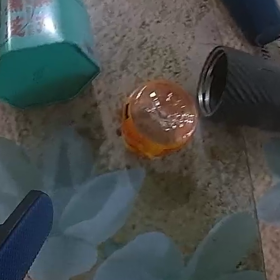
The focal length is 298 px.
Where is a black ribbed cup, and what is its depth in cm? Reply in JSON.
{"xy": [264, 93], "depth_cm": 28.1}
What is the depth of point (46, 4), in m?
0.217
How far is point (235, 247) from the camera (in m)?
0.277
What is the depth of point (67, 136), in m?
0.276
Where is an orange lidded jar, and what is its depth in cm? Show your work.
Pixel: (159, 118)
Edges: (120, 132), (194, 103)
Apparent size = sqrt((194 - 120)**2 + (132 - 103)**2) = 79 px
True size ~ 7.1 cm
Depth = focal length * true size / apparent size = 298 * 7.1 / 79 = 26.8 cm
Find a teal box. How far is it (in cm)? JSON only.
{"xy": [36, 48], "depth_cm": 20.3}
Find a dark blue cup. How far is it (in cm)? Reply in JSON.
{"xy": [251, 6], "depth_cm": 38.2}
